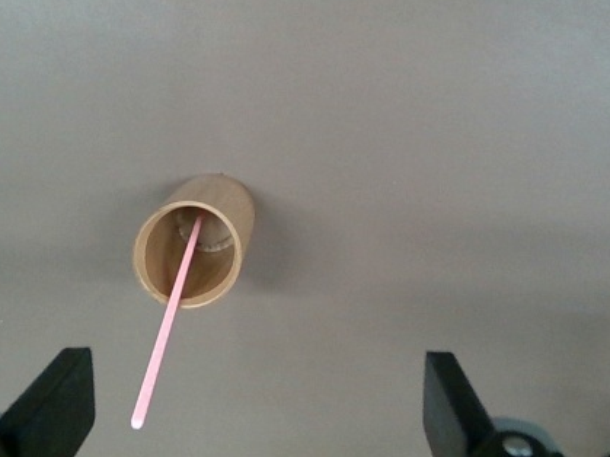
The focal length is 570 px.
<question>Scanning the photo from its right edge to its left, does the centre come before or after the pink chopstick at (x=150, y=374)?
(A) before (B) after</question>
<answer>A</answer>
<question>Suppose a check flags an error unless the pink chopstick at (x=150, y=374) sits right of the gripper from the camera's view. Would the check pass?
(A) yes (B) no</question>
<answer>B</answer>
